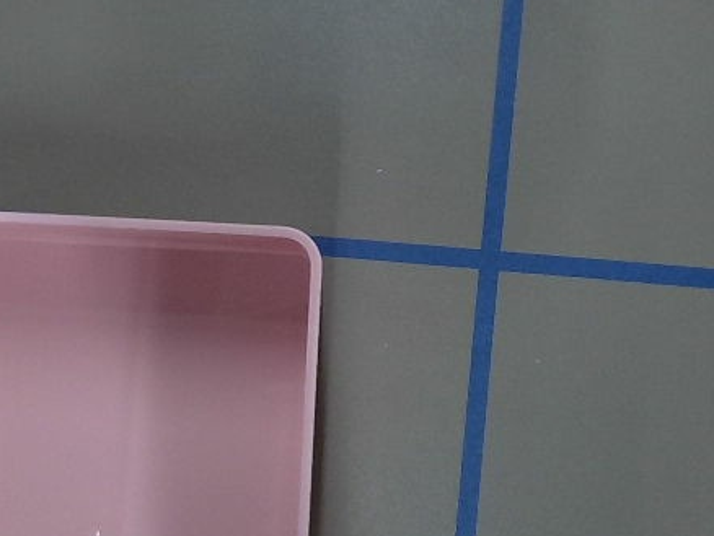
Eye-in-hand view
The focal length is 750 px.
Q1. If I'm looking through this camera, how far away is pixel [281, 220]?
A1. The depth is 39.2 centimetres.

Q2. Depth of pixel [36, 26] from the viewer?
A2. Roughly 39.6 centimetres from the viewpoint.

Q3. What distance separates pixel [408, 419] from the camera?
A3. 39.1 centimetres.

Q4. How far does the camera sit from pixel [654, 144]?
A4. Pixel [654, 144] sits about 38.3 centimetres away.

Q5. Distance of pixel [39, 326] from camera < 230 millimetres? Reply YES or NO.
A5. NO

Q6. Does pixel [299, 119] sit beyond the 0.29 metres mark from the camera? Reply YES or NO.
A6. YES

